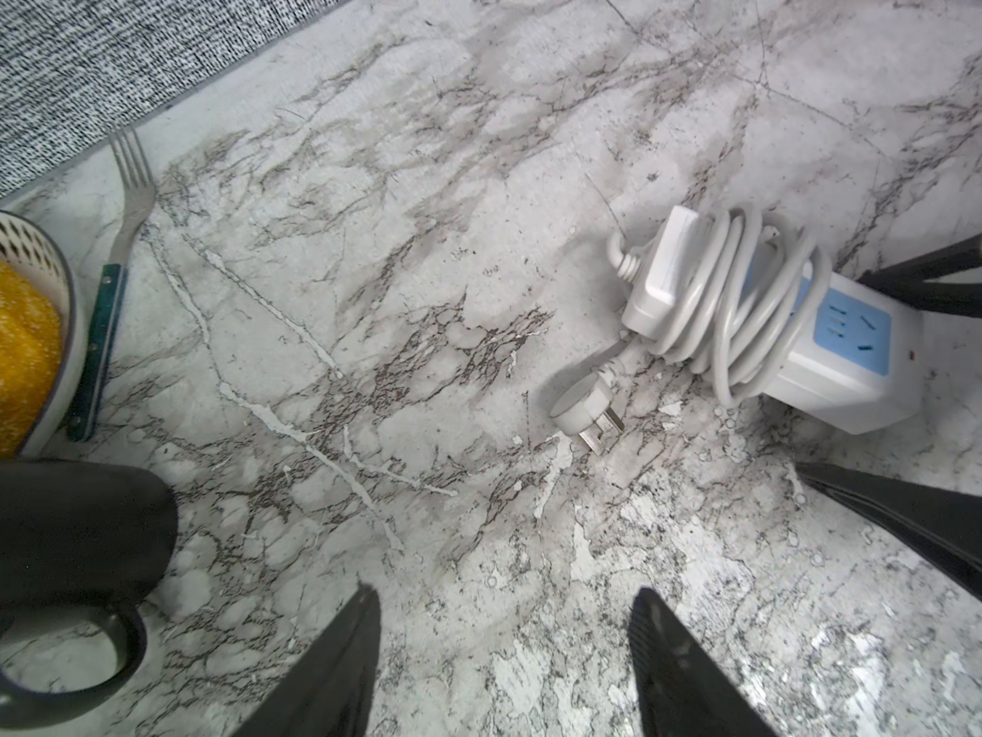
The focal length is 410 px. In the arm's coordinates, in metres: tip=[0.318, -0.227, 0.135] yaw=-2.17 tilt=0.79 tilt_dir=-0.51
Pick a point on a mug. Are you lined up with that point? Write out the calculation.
Mug: at (30, 546)
Spot straight below the gripper: (516, 559)
Error right in the image ~ -0.196 m
Error up in the image ~ 0.009 m
Image right, in the arm's axes = (cos(yaw), sin(yaw)) = (cos(-2.17), sin(-2.17)) = (-0.564, -0.826)
Image up, in the arm's axes = (-sin(yaw), cos(yaw)) = (0.826, -0.564)
Move = error right * image right + error up * image up = -0.196 * (-0.564, -0.826) + 0.009 * (0.826, -0.564) = (0.118, 0.157) m
New position = tip + move = (0.318, -0.227) + (0.118, 0.157) = (0.436, -0.070) m
Length of the move = sqrt(0.118**2 + 0.157**2) = 0.196 m
Lined up (within 0.02 m)? 0.196 >= 0.02, so no
